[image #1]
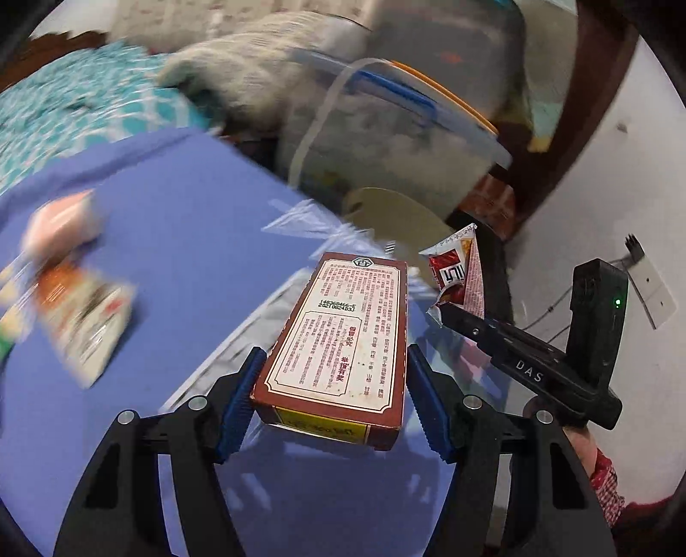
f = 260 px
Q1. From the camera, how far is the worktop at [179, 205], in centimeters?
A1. 24.7 centimeters

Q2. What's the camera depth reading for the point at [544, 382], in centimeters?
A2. 12.9 centimeters

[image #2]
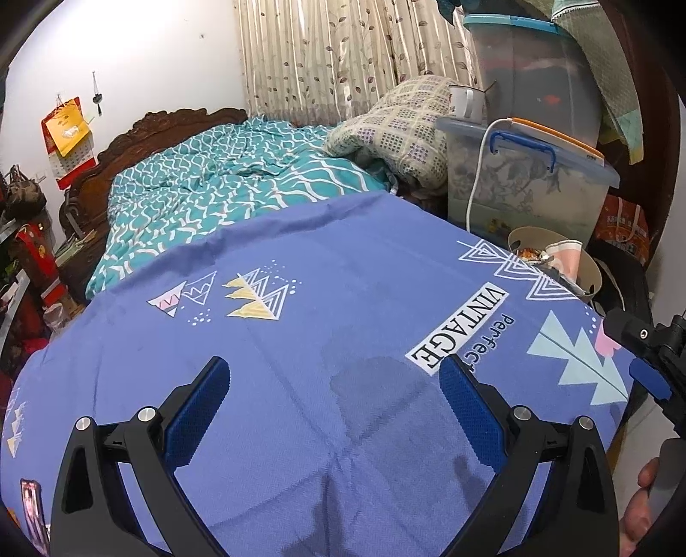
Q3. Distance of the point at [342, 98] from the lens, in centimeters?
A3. 131.7 centimeters

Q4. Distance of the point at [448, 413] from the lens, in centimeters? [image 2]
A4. 19.1 centimeters

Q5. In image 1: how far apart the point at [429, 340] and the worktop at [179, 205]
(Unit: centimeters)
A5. 30.1 centimeters

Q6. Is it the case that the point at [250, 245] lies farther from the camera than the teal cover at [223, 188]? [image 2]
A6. no

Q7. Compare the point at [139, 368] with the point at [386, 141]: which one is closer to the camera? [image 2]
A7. the point at [139, 368]

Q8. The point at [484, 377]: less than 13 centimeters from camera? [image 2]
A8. no

